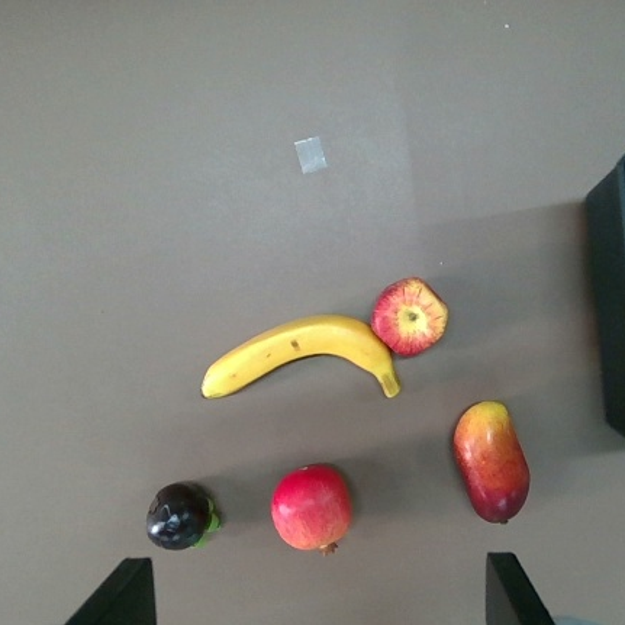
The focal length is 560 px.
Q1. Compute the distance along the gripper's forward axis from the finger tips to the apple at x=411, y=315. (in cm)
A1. 33.8 centimeters

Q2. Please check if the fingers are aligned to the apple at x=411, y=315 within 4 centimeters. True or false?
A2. false

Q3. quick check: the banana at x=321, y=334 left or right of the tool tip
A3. left

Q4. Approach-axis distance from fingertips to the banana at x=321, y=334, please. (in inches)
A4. 14.2 inches

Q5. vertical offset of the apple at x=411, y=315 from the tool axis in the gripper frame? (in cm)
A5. 6.7 centimeters up

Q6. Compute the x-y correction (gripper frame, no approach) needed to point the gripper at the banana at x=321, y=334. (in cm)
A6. 2.6 centimeters left and 4.9 centimeters up

